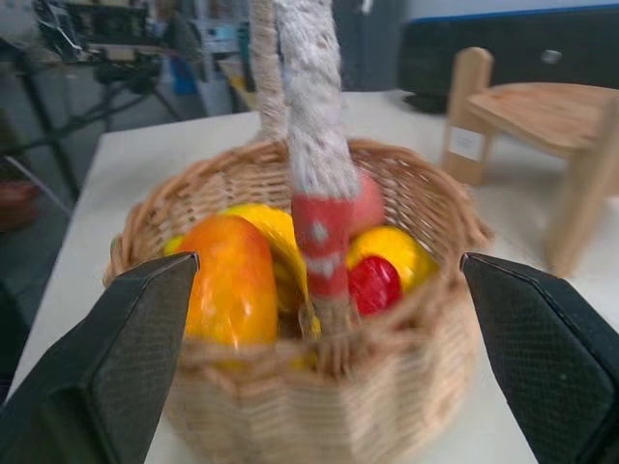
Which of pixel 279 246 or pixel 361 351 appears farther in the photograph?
pixel 279 246

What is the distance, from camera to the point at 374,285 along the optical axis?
0.709 ft

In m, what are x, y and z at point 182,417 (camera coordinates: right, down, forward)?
(-0.054, 0.081, 0.165)

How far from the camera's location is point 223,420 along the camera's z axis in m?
0.153

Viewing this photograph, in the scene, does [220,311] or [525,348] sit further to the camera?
[220,311]

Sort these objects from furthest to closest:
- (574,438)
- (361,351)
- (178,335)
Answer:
(361,351), (178,335), (574,438)

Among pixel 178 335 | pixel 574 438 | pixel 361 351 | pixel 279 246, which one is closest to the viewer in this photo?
pixel 574 438

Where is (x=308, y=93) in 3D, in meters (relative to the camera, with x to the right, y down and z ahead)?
(0.001, -0.035, 0.097)

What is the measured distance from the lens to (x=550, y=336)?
0.218 feet

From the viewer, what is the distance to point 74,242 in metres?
0.377

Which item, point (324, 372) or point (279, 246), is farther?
point (279, 246)

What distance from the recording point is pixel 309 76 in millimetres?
96

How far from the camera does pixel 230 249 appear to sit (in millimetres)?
188

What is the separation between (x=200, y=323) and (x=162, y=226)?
0.284 ft

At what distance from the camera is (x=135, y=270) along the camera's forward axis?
8.0cm

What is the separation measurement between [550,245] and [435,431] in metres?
0.216

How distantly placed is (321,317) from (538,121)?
0.296m

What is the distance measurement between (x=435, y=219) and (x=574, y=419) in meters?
0.189

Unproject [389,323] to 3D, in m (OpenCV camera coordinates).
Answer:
(0.028, 0.031, 0.127)

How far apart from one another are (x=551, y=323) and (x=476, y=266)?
0.098 ft

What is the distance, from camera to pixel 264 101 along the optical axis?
0.857 feet

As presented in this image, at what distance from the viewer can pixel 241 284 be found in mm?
176

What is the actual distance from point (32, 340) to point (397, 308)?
28.2 centimetres
